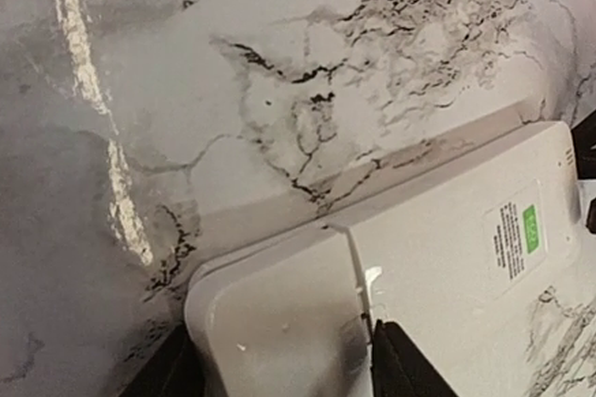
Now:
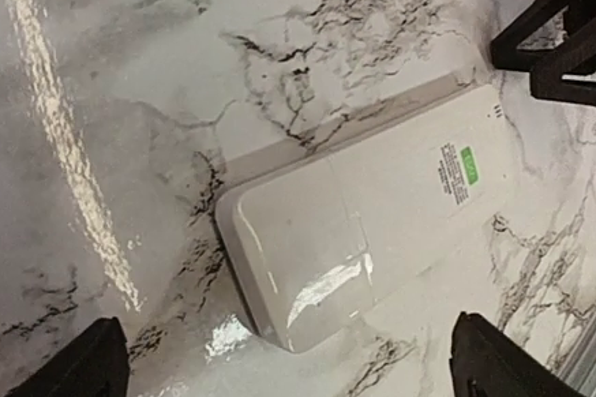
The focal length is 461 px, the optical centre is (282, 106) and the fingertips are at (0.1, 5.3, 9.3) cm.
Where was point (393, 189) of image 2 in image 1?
[431, 268]
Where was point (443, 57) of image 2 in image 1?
[510, 86]
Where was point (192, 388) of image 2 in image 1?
out of view
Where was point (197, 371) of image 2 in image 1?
out of view
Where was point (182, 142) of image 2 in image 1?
[140, 191]
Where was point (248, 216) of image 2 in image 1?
[228, 324]
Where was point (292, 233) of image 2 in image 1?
[288, 345]
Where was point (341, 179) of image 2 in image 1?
[364, 260]
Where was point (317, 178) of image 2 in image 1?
[329, 262]
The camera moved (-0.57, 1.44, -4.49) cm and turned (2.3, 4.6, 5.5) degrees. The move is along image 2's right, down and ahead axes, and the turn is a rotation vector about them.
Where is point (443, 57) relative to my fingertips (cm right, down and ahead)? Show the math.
Match in image 1: (510, 86)
Lens distortion: noticeable, but triangulation still works here
With the camera's turn undone = (510, 86) rotated by (-2.3, -4.6, -5.5) degrees = (463, 86)
Parallax in y = 86 - 57 = 29 px
Pixels from centre = 86 - 106 = -20 px
Depth = (focal length × move down - pixels from centre × move ahead) / parallax = (461 × 1.44 - (-20) × (-4.49)) / 29 = (663.84 - 89.8) / 29 = 574.04 / 29 = 19.8 cm
Right of the camera ≈ 7.2 cm
Down from the camera ≈ -2.2 cm
From the fingertips = (right, down, depth) - fingertips = (7.2, -2.2, 19.8) - (0.1, 5.3, 9.3) = (7.1, -7.5, 10.5) cm
If I closed now, would that point be between the fingertips? no
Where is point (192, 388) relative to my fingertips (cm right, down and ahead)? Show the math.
Match in image 1: out of view, so can't triangulate
Estimated depth ≈ 12.3 cm
Right of the camera ≈ -2.8 cm
Down from the camera ≈ 8.7 cm
From the fingertips = (right, down, depth) - fingertips = (-2.8, 8.7, 12.3) - (0.1, 5.3, 9.3) = (-2.9, 3.4, 3.0) cm
If I closed now, would that point be between the fingertips? no
